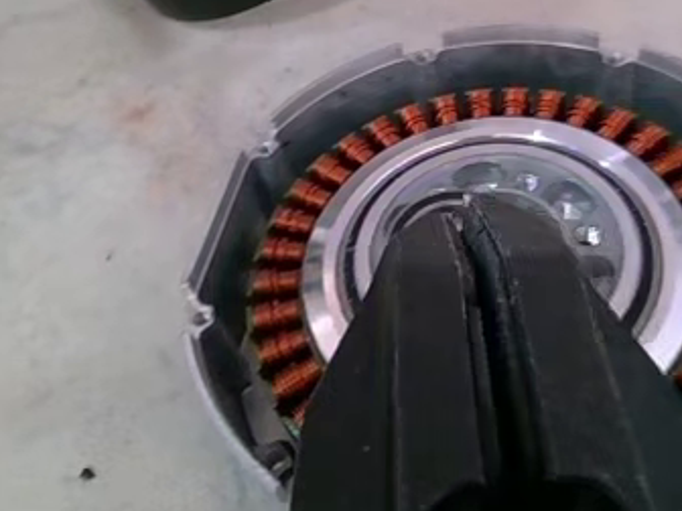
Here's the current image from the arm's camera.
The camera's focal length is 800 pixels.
From the viewpoint of this photo, pixel [167, 280] is 16.4 centimeters away.
Measured from the camera, pixel [244, 13] is 21.3 centimeters away.
In this image, the depth of pixel [453, 343] is roughly 6.9 centimeters.
Looking through the camera, pixel [270, 319] is about 12.7 centimeters away.
The distance from the camera to pixel [43, 495] is 14.2 centimeters.
From the lens, pixel [98, 175] is about 18.7 centimeters away.
In camera coordinates, pixel [1, 1] has a depth of 24.2 centimeters.
